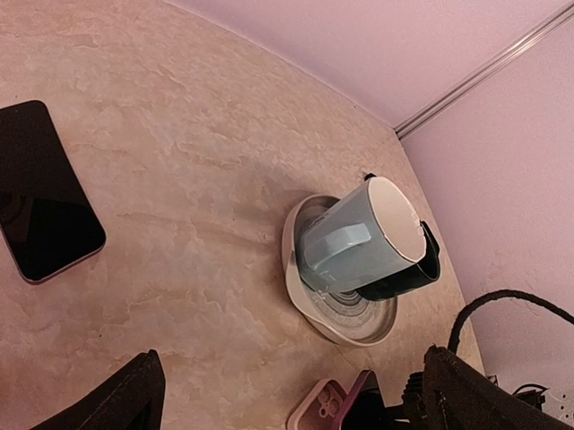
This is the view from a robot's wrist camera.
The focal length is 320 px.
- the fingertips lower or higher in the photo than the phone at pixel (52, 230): lower
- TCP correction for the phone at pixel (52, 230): 16.1 centimeters left, 0.1 centimeters up
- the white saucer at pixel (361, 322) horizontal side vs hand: right
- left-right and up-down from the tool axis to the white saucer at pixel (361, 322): 8.4 centimeters right, 17.3 centimeters down
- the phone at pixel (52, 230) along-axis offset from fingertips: 9.0 centimeters
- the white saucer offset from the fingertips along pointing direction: 19.0 centimeters
